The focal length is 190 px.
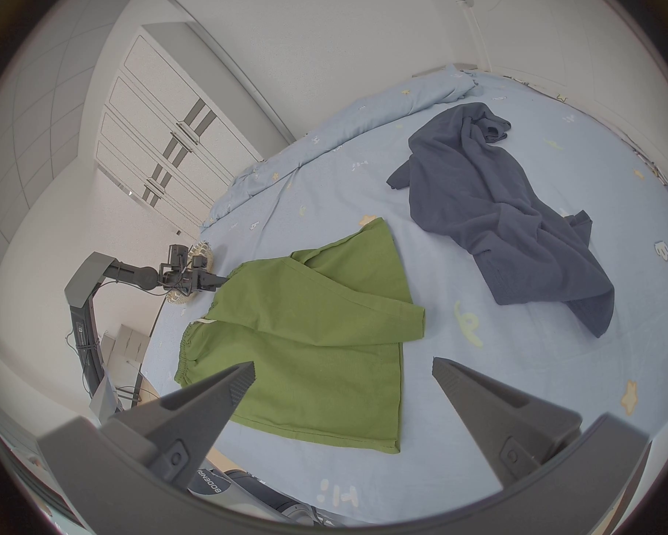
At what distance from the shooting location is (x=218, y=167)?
128.9cm

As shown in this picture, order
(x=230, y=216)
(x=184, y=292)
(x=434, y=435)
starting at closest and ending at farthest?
(x=434, y=435) < (x=184, y=292) < (x=230, y=216)

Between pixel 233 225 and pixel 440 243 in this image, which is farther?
pixel 233 225

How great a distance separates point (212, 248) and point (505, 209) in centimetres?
98.0

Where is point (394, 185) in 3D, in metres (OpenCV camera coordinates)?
(0.116, -0.160, 0.344)

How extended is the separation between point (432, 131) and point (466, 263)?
0.298 metres

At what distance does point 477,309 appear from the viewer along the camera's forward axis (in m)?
0.172

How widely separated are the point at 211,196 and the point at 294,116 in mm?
1034

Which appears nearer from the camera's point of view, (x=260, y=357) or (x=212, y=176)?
(x=260, y=357)

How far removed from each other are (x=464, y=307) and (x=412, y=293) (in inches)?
2.55

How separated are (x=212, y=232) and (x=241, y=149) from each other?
691mm

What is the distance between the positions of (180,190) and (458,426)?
88.57 inches

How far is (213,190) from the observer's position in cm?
147.4

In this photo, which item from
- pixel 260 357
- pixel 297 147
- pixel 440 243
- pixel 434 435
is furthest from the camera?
pixel 297 147

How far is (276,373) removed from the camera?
0.247 m

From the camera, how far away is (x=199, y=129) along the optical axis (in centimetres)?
101.5

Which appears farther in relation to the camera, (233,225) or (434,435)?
(233,225)

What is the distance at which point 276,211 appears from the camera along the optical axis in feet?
1.932

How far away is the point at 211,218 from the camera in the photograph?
1075 millimetres

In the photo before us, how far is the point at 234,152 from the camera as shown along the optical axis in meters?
1.196

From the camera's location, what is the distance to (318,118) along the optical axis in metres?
1.397

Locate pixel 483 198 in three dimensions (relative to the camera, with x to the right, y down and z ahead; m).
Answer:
(0.208, -0.097, 0.213)

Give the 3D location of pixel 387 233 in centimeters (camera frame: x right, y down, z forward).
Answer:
(8.2, -5.2, 28.4)
